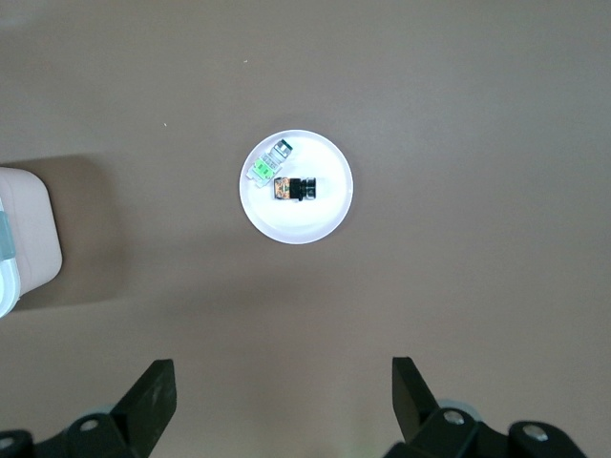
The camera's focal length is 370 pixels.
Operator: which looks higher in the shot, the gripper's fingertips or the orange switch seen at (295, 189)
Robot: the orange switch seen at (295, 189)
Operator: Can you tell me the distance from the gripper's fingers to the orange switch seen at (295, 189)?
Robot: 44.6cm
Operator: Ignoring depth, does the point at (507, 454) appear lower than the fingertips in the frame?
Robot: yes
